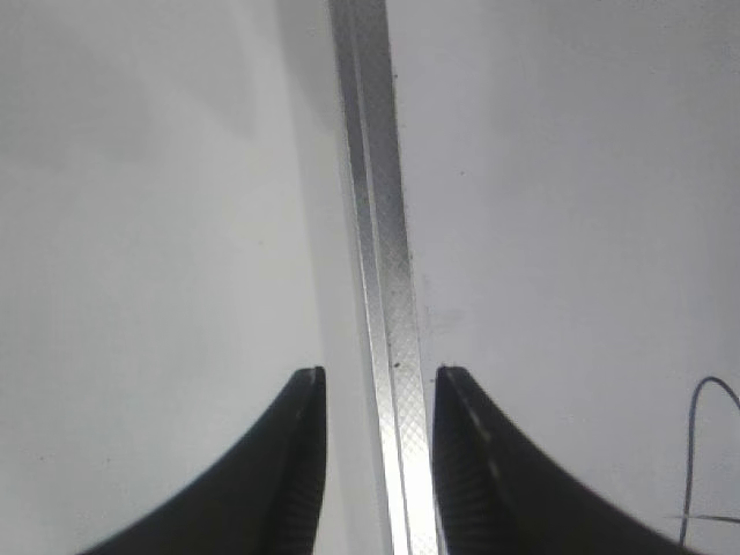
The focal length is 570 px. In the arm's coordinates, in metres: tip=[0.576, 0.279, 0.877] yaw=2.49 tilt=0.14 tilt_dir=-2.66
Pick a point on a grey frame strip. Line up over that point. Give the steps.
Grey frame strip: pixel (359, 20)
Going straight down, the gripper lands at: (363, 296)
Error right in the picture ≈ -0.002 m
Error up in the picture ≈ 0.094 m
Picture right, in the arm's axes = (cos(yaw), sin(yaw)) = (cos(2.49), sin(2.49)) = (-0.795, 0.606)
Picture up, in the arm's axes = (-sin(yaw), cos(yaw)) = (-0.606, -0.795)
Move = error right * picture right + error up * picture up = -0.002 * (-0.795, 0.606) + 0.094 * (-0.606, -0.795) = (-0.055, -0.076) m
New position = tip + move = (0.576, 0.279) + (-0.055, -0.076) = (0.521, 0.203) m
Distance to move = sqrt((-0.055)^2 + (-0.076)^2) = 0.094 m
Lined up already (within 0.02 m)? 0.094 >= 0.02, so no
